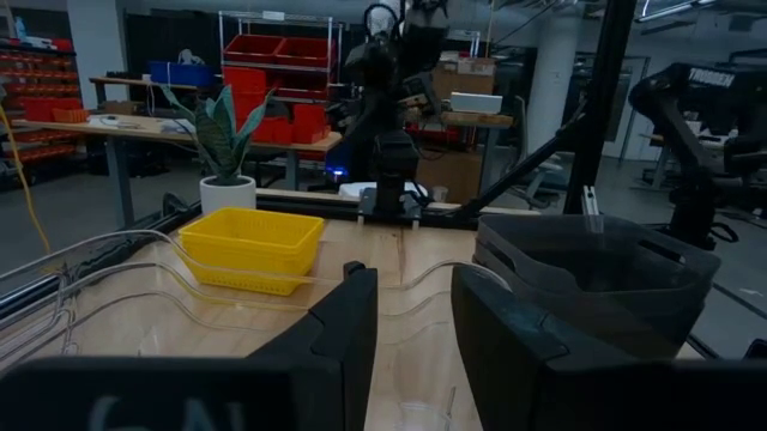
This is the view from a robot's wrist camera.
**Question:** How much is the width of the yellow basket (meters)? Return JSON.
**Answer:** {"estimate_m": 0.165}

